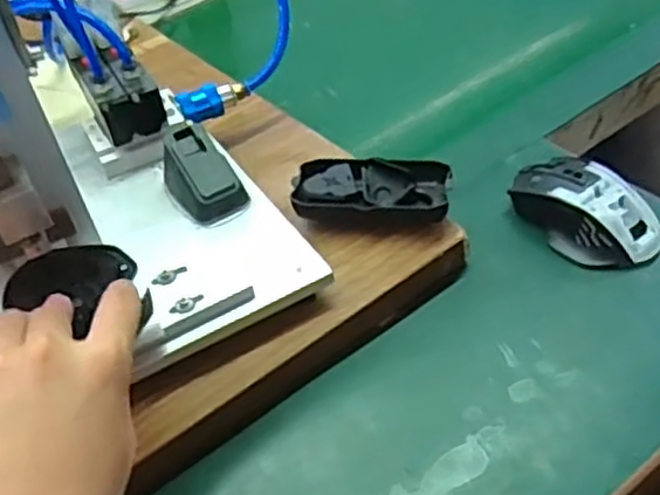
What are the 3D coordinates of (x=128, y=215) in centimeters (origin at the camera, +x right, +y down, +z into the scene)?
(-14.2, -2.1, 54.8)

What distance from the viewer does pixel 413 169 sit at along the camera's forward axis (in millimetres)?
549

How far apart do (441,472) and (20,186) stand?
27.4 cm

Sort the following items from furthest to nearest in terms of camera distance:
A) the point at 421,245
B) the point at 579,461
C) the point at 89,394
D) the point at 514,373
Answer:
the point at 421,245 → the point at 514,373 → the point at 579,461 → the point at 89,394

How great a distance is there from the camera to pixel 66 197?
1.448ft

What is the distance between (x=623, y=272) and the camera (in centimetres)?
52.7

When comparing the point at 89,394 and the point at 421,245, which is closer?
the point at 89,394

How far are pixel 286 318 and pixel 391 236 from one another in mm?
98

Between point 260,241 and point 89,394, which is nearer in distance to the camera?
point 89,394

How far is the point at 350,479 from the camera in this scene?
43.3cm

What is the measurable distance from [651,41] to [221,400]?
0.528 meters

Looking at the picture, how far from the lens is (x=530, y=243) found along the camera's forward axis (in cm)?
55.9

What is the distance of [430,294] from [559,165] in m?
0.145

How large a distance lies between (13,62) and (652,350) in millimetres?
402

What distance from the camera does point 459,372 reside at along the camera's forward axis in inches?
18.93

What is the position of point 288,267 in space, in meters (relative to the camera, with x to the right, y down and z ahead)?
(-0.026, 0.013, 0.487)

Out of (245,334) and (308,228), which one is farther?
(308,228)

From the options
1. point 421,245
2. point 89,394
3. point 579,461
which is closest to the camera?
point 89,394

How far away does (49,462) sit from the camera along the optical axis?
0.972ft

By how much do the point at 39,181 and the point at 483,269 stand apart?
297 mm

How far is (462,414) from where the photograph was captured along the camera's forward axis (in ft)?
1.495

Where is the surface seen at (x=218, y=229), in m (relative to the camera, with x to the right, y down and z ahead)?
(-0.076, -0.011, 0.523)

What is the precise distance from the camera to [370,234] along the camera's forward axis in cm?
53.9
